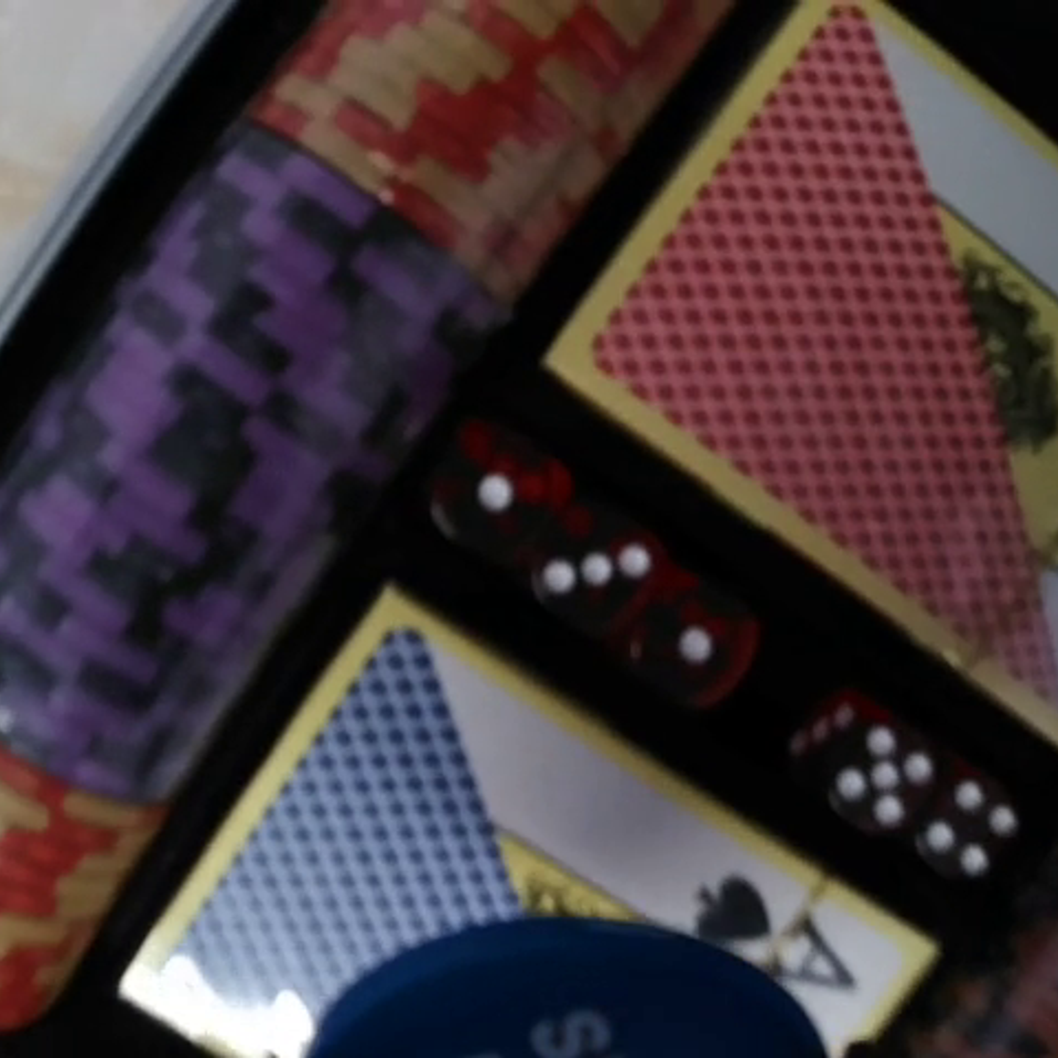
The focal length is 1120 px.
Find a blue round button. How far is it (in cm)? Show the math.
Location: (536, 986)
Edge pixels: (353, 988), (781, 988)
Span in the image = 781 − 353 = 428 px
Actual span ≈ 3.4 cm
Depth = focal length × actual span / span in the image = 1120 × 3.4 / 428 = 8.9 cm
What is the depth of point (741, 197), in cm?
13.3
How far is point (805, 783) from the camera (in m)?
0.15
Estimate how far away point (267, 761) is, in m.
0.13
